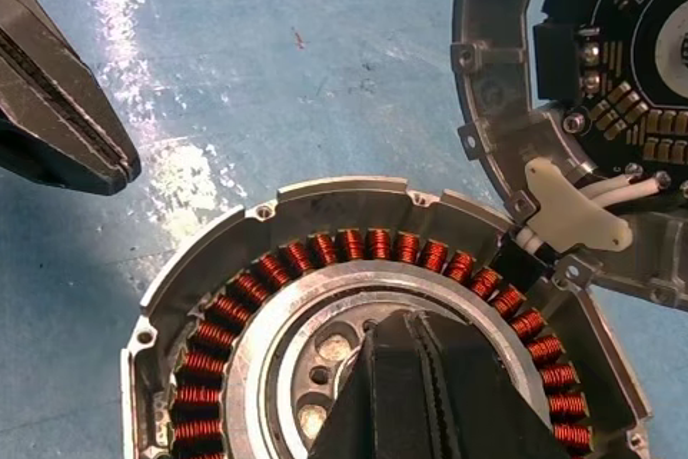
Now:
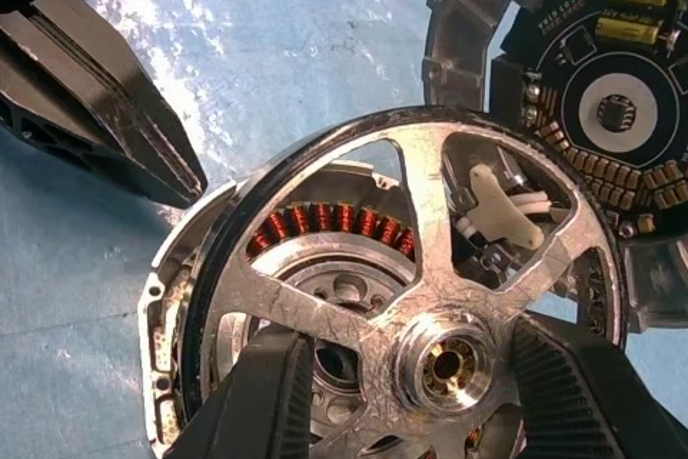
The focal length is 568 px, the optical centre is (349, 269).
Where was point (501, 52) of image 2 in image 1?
[543, 16]
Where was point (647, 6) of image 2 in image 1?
out of view
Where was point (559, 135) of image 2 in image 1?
[633, 97]
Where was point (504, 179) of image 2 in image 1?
[569, 169]
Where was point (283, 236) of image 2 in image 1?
[306, 269]
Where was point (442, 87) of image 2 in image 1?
[478, 75]
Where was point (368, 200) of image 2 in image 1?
[407, 224]
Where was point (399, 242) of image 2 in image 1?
[450, 268]
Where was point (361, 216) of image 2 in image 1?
[399, 241]
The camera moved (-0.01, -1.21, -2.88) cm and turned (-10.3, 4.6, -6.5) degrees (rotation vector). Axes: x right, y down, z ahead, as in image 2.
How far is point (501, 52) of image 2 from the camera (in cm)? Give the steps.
Match in image 1: (543, 16)
Lens distortion: small
With the camera's turn undone = (543, 16) rotated by (10.3, -4.6, 6.5) degrees = (545, -85)
Disparity in y = -85 - 52 = -137 px
Pixels from centre = -85 - 269 = -354 px
Depth = (focal length * move down - pixels from centre * move ahead) / disparity = (568 * (-1.21) - (-354) * (-2.88)) / (-137) = (-687.28 - 1019.52) / (-137) = -1706.8 / (-137) = 12.5 cm
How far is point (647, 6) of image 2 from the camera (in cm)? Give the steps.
Match in image 1: out of view, so can't triangulate
Depth by eye ~ 10.0 cm
